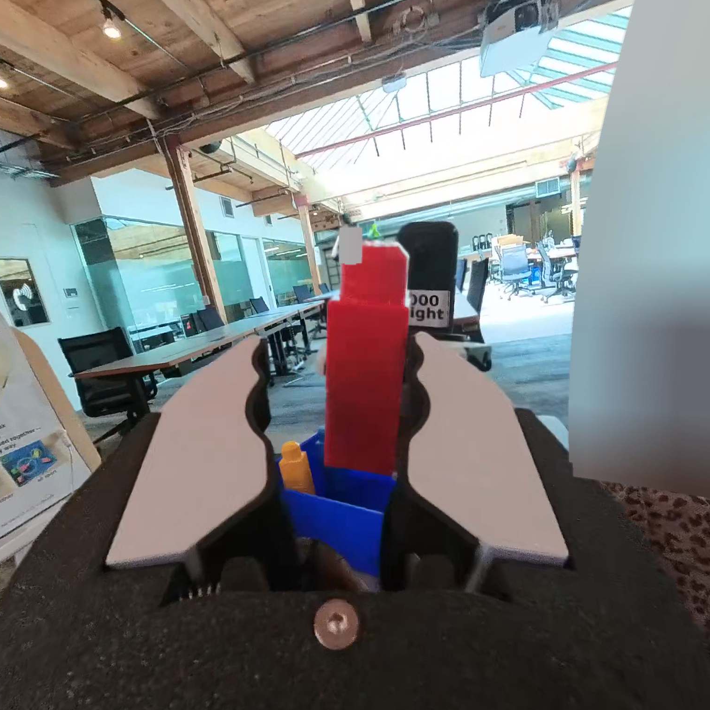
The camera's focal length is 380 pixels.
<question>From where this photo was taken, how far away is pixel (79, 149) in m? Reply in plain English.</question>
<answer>In camera coordinates, pixel (79, 149) has a depth of 4.55m.</answer>
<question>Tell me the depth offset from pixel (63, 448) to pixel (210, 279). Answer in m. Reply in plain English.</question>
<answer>Along the optical axis, pixel (210, 279) lies beyond pixel (63, 448) by 4.33m.</answer>
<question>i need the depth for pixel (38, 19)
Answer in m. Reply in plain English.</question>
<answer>From where the picture was taken, pixel (38, 19) is about 2.91m away.</answer>
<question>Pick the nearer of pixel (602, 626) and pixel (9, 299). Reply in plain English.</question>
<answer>Between pixel (602, 626) and pixel (9, 299), the one closer to the camera is pixel (602, 626).</answer>
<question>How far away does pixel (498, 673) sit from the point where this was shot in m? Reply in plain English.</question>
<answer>The camera's distance to pixel (498, 673) comes out to 0.05m.</answer>
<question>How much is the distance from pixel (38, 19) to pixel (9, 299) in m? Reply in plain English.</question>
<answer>A string stretched from pixel (38, 19) to pixel (9, 299) would measure 2.77m.</answer>
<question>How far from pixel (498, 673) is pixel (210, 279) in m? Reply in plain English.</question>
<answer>A string stretched from pixel (210, 279) to pixel (498, 673) would measure 5.17m.</answer>
